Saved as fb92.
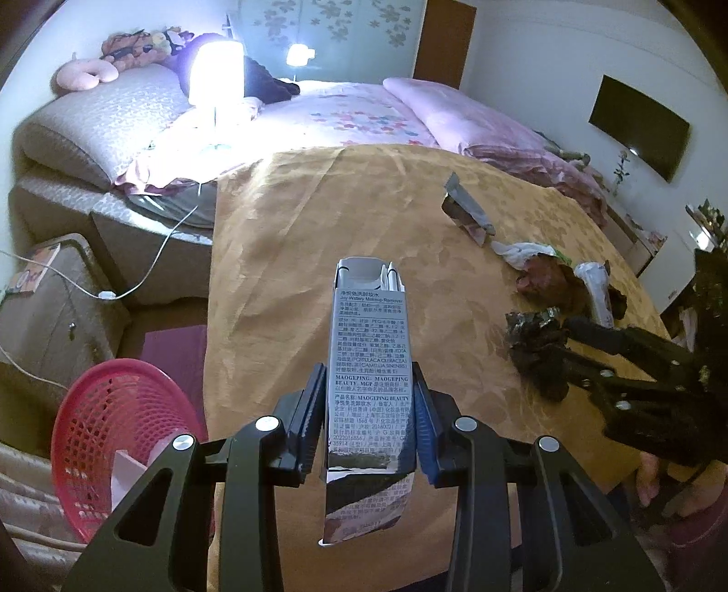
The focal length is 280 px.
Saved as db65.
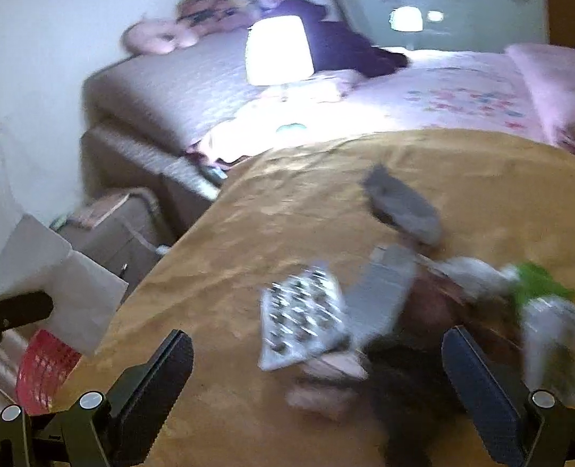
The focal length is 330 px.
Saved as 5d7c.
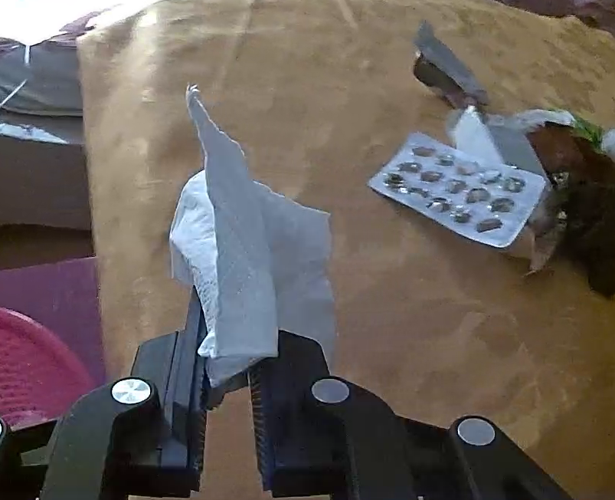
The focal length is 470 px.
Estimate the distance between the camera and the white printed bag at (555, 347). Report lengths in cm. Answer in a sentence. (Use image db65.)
The white printed bag at (555, 347) sits 10.7 centimeters from the camera.
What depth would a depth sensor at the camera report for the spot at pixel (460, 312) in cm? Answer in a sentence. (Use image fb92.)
The camera sees the spot at pixel (460, 312) at a depth of 21.0 centimeters.
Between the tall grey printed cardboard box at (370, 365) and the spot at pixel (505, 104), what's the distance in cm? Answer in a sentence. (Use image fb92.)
From the tall grey printed cardboard box at (370, 365) to the spot at pixel (505, 104) it is 373.6 centimeters.
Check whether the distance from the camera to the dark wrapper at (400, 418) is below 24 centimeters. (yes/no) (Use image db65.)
Yes.
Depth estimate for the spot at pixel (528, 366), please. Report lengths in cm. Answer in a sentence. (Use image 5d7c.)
Relative to the camera, the spot at pixel (528, 366) sits at a depth of 21.6 centimeters.
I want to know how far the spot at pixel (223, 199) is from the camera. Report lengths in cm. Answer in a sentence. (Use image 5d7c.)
From the lens, the spot at pixel (223, 199) is about 10.6 centimeters away.
